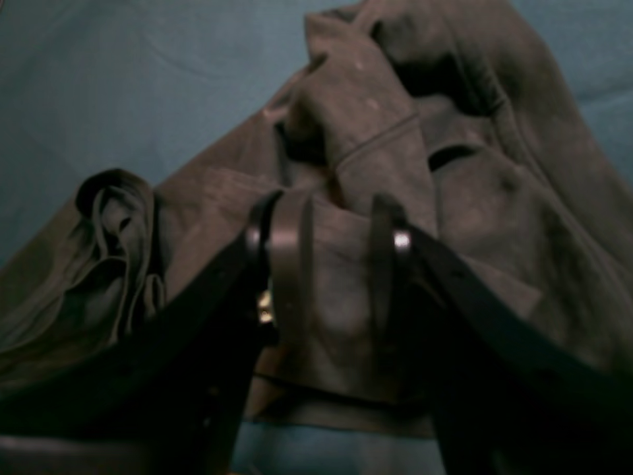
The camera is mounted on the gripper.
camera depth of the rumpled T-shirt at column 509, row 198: 13.4 centimetres.
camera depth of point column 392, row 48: 14.2 centimetres.
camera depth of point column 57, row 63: 37.5 centimetres.
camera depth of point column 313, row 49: 15.1 centimetres.
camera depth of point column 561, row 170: 12.9 centimetres.
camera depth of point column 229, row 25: 24.3 centimetres.
